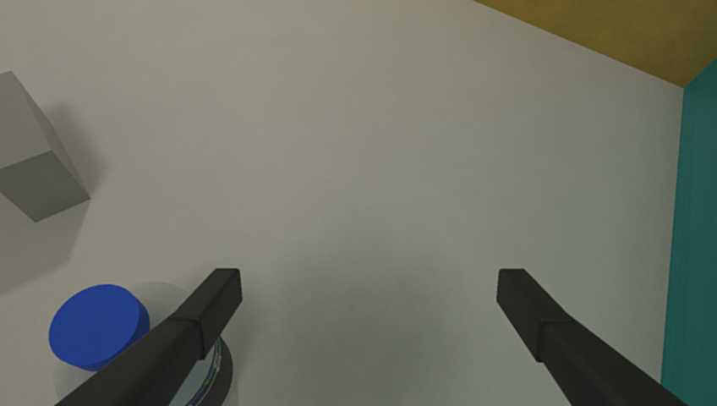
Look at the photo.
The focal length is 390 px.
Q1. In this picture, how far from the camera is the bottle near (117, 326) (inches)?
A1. The estimated depth of the bottle near (117, 326) from the camera is 5.7 inches.

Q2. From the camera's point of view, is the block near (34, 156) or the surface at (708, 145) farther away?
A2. Measured from the camera, the farther of the surface at (708, 145) and the block near (34, 156) is the surface at (708, 145).

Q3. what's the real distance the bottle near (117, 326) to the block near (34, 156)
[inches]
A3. As the crow flies, the bottle near (117, 326) to the block near (34, 156) is 7.7 inches.

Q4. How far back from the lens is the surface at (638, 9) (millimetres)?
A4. The camera is separated from the surface at (638, 9) by 485 millimetres.

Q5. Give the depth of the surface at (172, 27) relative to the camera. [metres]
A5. The surface at (172, 27) has a depth from the camera of 0.454 metres.

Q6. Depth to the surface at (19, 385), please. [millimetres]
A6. Seen from the camera, the surface at (19, 385) lies at a depth of 248 millimetres.

